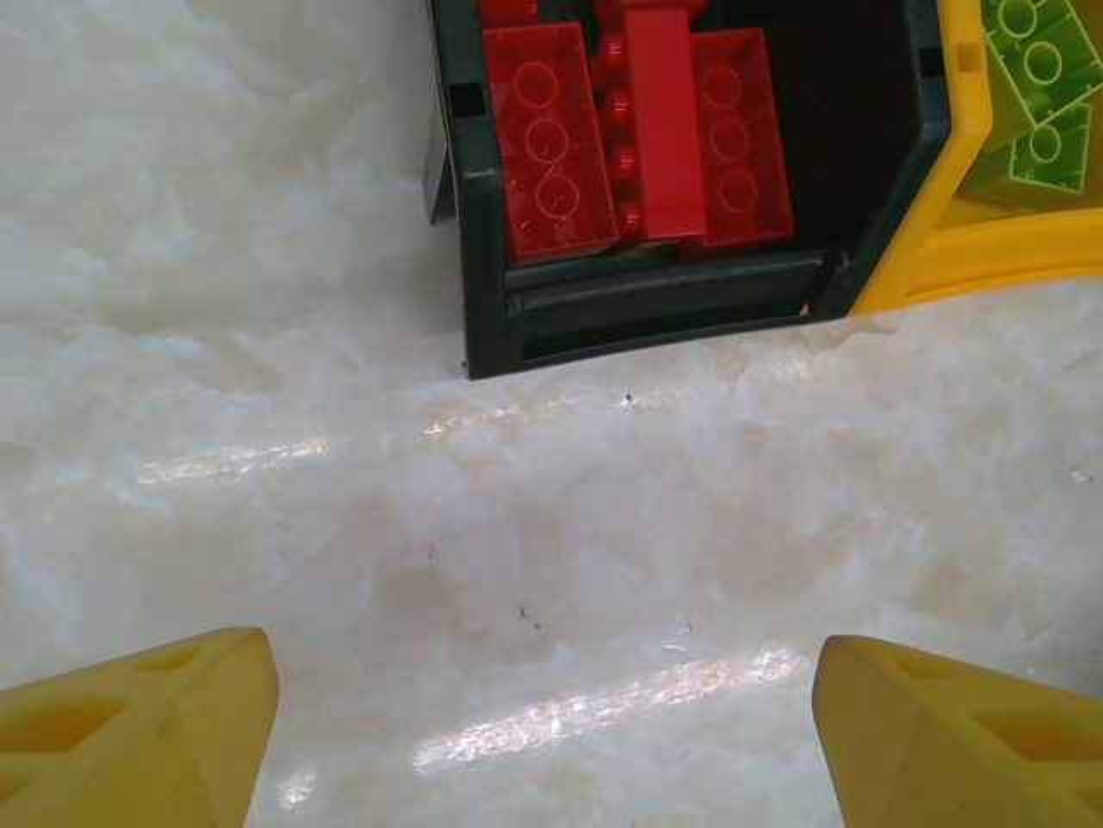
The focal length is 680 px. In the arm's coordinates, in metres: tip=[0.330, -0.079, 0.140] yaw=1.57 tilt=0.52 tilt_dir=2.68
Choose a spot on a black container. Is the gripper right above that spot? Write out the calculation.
Black container: pixel (855, 64)
Spot straight below the gripper: (446, 530)
Gap right in the picture: about 0.099 m
Gap up in the picture: about 0.129 m
Picture right, in the arm's axes = (cos(yaw), sin(yaw)) = (cos(1.57), sin(1.57)) = (0.001, 1.000)
Picture up, in the arm's axes = (-sin(yaw), cos(yaw)) = (-1.000, 0.001)
Move = gap right * picture right + gap up * picture up = 0.099 * (0.001, 1.000) + 0.129 * (-1.000, 0.001) = (-0.129, 0.099) m
Goal = tip + move = (0.330, -0.079) + (-0.129, 0.099) = (0.201, 0.020) m
Length of the move = sqrt((-0.129)^2 + 0.099^2) = 0.163 m
Lined up (within 0.02 m)? 0.163 >= 0.02, so no
